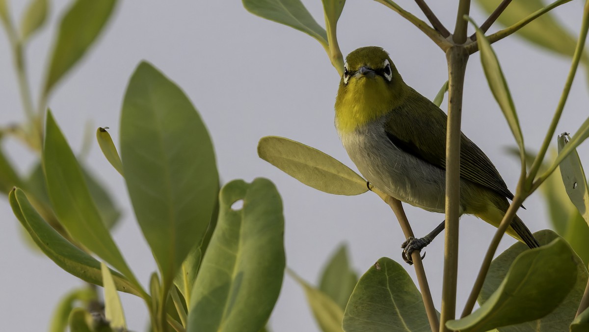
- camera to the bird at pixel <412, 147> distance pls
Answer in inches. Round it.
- about 14 inches
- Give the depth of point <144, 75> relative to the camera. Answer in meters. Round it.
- about 0.20 meters
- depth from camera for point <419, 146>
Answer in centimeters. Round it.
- about 36 centimeters
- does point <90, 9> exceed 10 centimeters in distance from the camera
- yep
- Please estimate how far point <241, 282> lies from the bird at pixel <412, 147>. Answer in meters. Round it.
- about 0.17 meters
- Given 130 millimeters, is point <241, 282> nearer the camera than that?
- nope
